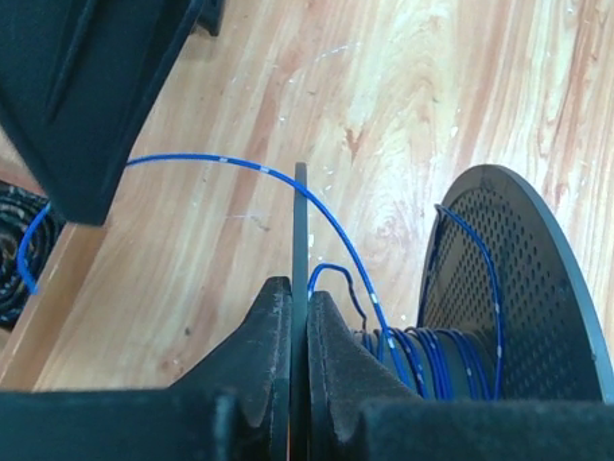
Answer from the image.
Looking through the camera, the point at x=345, y=84 is about 16 inches away.
From the look of it, the point at x=459, y=170 is 16 inches from the camera.
The distance between the camera and the point at x=201, y=134 comes out to 16 inches.
